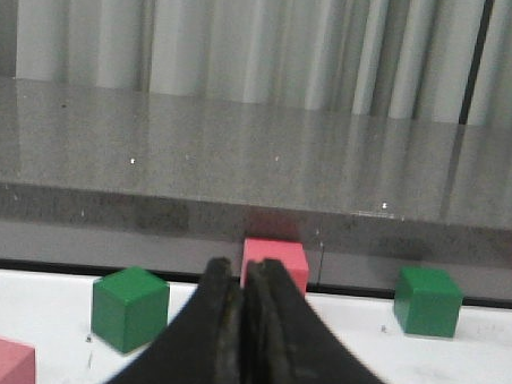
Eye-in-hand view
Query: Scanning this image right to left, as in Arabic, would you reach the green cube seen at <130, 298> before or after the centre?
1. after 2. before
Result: 1
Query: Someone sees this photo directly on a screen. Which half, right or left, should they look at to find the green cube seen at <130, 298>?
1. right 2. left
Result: 2
